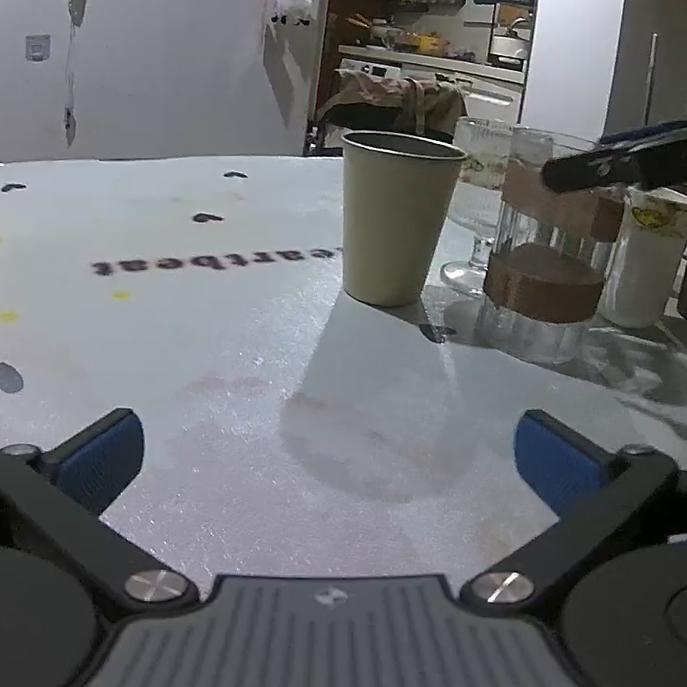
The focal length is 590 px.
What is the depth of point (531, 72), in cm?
207.2
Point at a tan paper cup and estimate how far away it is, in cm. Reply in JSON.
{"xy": [398, 178], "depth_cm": 34.2}
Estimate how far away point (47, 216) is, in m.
0.472
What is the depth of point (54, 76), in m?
1.123
